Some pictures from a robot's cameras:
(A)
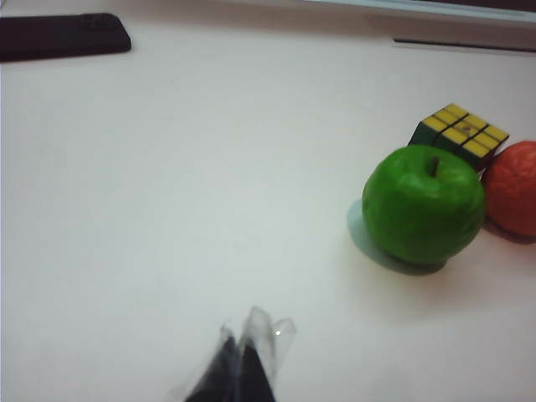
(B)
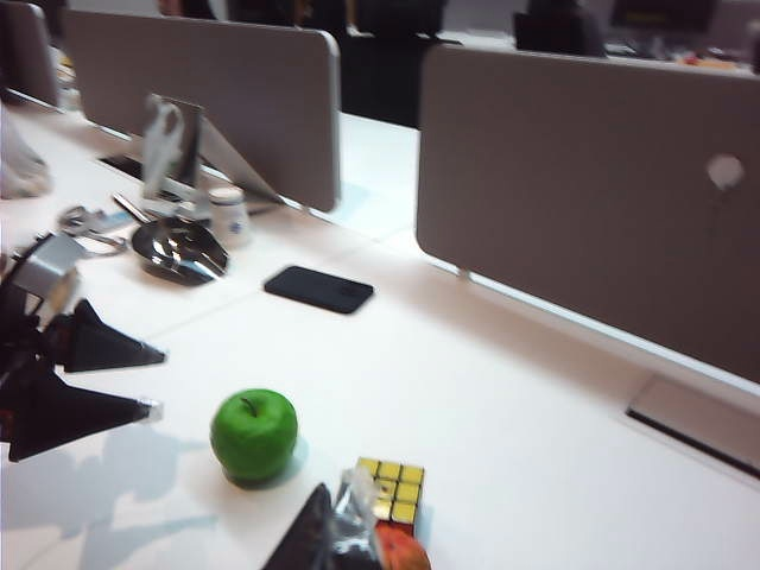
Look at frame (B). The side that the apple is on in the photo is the left.
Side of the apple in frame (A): right.
